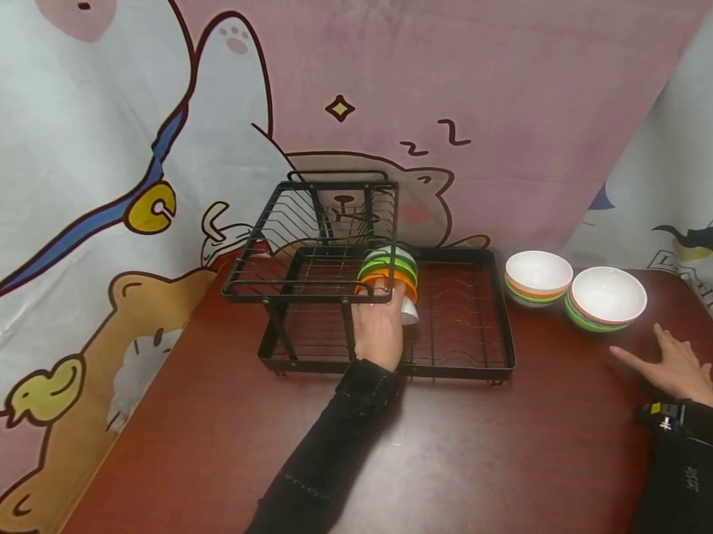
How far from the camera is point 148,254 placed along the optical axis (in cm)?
60.1

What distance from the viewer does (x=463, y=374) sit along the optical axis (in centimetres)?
53.2

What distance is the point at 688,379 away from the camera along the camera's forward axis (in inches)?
17.25

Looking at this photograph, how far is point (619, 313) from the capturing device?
1.712 feet

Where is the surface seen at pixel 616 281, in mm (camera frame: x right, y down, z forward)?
(433, 27, 526)

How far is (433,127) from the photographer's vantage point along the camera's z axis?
493 millimetres

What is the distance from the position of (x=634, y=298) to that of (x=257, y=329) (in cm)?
68.1

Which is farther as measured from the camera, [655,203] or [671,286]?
[671,286]

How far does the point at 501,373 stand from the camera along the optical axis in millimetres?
529

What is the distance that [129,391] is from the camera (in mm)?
633

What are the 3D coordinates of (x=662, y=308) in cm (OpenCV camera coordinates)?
(61.5, 9.3, 62.3)

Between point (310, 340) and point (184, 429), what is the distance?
0.782 feet

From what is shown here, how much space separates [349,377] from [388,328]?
9.1 cm

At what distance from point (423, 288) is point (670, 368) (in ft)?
1.40

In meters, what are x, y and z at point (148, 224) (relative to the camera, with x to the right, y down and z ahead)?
(-0.321, -0.073, 0.579)

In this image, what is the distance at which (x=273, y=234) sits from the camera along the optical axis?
0.83 m

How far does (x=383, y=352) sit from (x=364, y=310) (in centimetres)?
8.1

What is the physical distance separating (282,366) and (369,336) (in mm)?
186

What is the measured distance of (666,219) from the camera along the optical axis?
56.5cm
